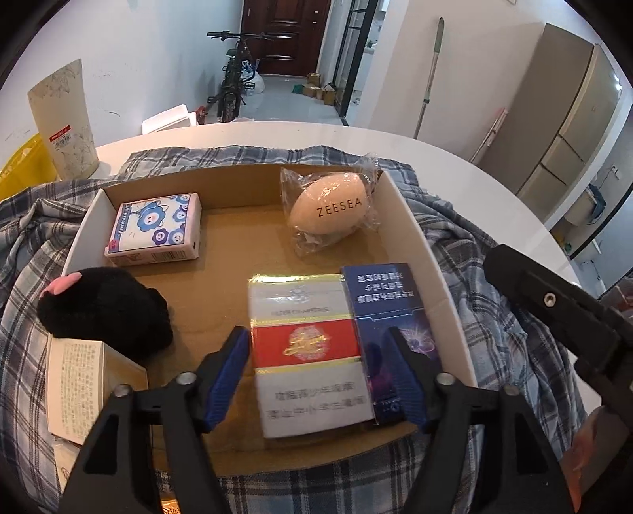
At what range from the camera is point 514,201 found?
0.349m

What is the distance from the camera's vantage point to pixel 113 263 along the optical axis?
5.45 inches

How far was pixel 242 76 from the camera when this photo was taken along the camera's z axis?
70.36 inches

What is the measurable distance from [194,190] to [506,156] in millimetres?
1835

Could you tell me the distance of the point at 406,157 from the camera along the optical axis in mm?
316

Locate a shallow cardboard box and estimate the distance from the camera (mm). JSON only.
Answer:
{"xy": [423, 246], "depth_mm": 149}

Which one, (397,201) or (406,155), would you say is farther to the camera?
(406,155)

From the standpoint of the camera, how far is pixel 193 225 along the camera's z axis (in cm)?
15.0

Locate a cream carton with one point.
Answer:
[79, 388]

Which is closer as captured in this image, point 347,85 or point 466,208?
point 466,208

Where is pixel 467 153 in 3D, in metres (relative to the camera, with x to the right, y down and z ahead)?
(1.093, -0.818, 1.367)

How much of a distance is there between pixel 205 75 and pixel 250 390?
2517 mm

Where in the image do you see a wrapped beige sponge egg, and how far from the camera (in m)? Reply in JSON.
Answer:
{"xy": [332, 212], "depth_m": 0.151}

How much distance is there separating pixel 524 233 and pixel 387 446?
39.0cm

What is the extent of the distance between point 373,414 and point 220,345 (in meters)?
0.095

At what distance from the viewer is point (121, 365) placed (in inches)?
3.23

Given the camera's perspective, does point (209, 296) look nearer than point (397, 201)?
Yes

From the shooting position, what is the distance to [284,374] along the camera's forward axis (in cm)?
10.9

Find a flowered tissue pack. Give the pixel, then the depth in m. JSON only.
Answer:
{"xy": [154, 229], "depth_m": 0.137}

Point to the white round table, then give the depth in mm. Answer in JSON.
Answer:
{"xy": [455, 166], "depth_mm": 346}

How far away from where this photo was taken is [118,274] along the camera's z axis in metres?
0.090

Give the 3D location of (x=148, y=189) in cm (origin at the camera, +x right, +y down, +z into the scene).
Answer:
(-12.9, -6.0, 14.8)

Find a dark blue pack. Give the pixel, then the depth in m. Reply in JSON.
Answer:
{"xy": [390, 308], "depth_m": 0.141}
